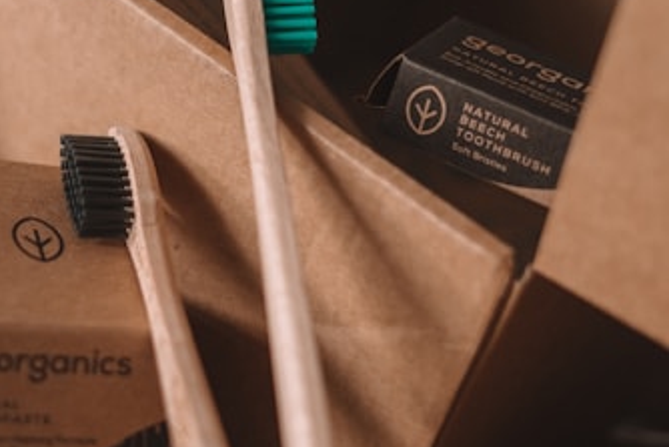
Q: Tell me how far it is between the black bristle @ (97,185) and the black product box @ (485,105). No need to be exact.
A: 9 cm
Q: Pixel (147,217) and pixel (333,197): distance? No need to be exact.
A: 4 cm
Q: Could you estimate how far the black product box @ (485,105) is from the camera? No need to be exact.
A: 44 cm
Q: Camera-to-pixel (77,215) range? No need to be exact.
A: 43 cm
Q: Checking: how far is the black bristle @ (97,185) from my camera right now? No need to be exact.
A: 43 cm
Q: How far is pixel (357,235) from where the picture was taken? No need to be exact.
A: 41 cm
